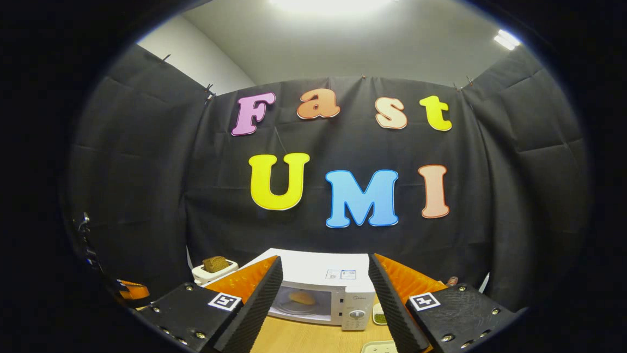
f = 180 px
Depth estimate for the spot at (x=311, y=195), please. Give it in cm.
79.6
Depth estimate for the spot at (x=288, y=138), please. Give it in cm.
85.9
Depth estimate for the spot at (x=418, y=147), please. Give it in cm.
76.1
Depth estimate for the spot at (x=324, y=233), please. Give it in cm.
75.9
Depth estimate for the spot at (x=407, y=137), please. Give it in cm.
77.9
